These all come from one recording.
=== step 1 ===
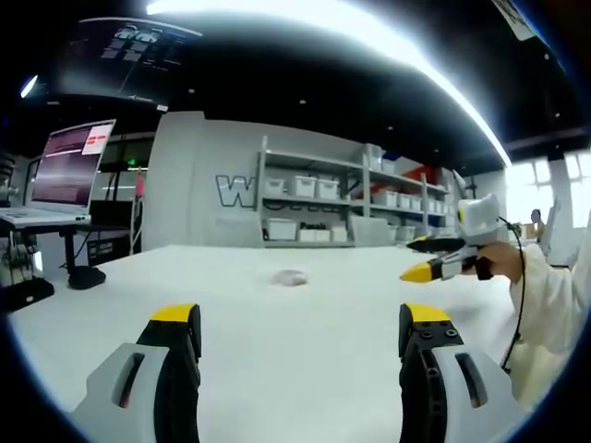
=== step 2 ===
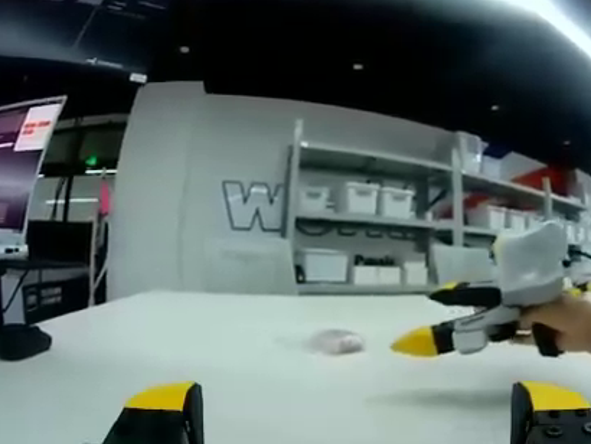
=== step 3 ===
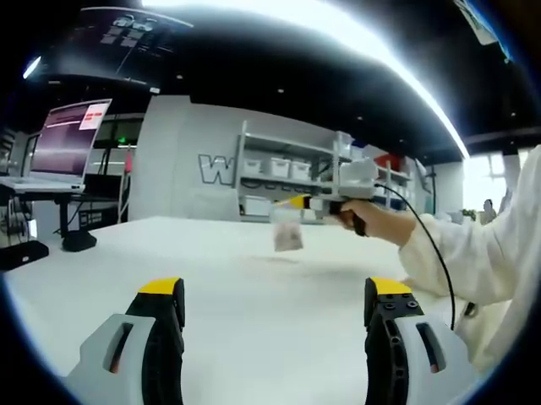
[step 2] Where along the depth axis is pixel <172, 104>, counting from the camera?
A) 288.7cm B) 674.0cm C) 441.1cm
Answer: A
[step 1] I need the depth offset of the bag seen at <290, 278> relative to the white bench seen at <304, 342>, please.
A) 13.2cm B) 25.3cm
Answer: B
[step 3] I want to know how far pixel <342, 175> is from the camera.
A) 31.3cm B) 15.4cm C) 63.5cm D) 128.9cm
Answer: A
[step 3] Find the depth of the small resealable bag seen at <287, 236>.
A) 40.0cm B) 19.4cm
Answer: A
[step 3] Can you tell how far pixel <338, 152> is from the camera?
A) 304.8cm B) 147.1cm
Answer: A
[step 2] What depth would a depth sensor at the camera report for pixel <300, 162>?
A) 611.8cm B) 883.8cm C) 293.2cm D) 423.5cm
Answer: C
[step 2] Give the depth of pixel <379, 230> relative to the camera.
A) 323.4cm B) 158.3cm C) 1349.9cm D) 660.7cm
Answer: A
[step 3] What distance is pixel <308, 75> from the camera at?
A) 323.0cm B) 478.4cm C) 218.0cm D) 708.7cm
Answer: C
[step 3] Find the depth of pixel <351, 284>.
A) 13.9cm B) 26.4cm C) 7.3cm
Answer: B
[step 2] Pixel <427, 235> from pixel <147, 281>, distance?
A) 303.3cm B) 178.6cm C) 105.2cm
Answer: A
